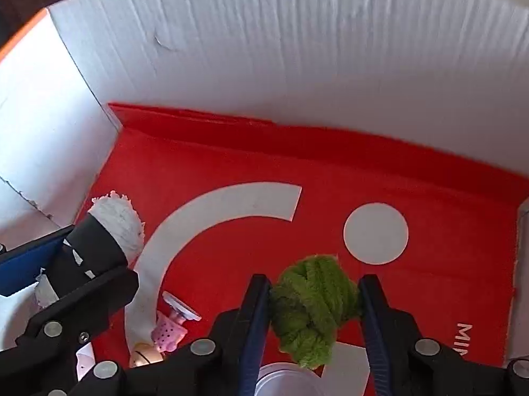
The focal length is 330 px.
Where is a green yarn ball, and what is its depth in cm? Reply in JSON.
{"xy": [311, 308], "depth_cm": 10.0}
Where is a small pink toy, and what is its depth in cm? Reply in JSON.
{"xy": [168, 327], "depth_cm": 12.8}
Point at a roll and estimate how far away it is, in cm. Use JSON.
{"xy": [106, 228], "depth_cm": 11.9}
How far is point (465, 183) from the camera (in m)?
0.156
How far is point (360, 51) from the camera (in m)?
0.117
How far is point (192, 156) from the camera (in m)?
0.187
